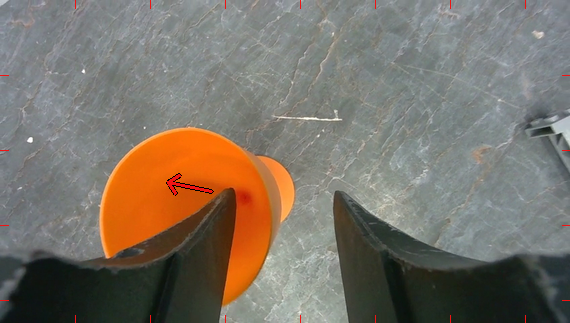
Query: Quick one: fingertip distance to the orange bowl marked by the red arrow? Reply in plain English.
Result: 66 millimeters.
